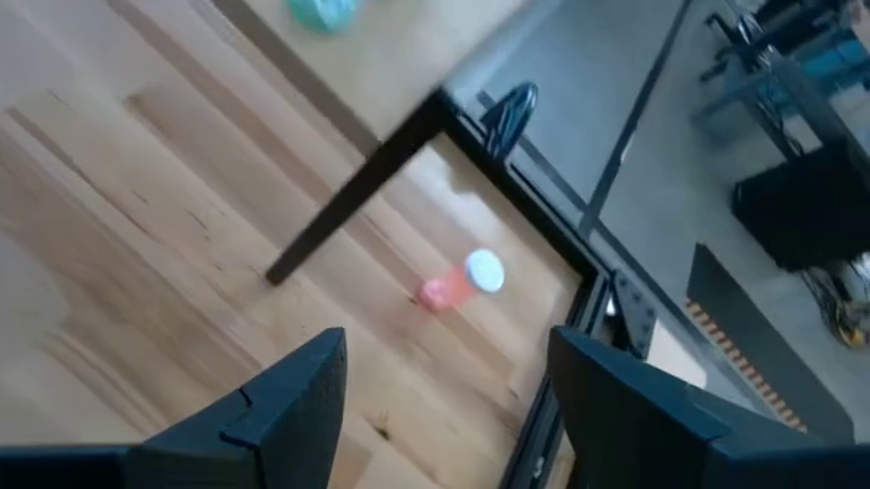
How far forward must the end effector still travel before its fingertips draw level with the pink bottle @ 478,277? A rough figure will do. Approx. 17 centimeters
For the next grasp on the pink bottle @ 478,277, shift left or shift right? Right
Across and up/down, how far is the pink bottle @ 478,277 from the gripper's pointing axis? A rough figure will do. Right: 3 centimeters, down: 5 centimeters
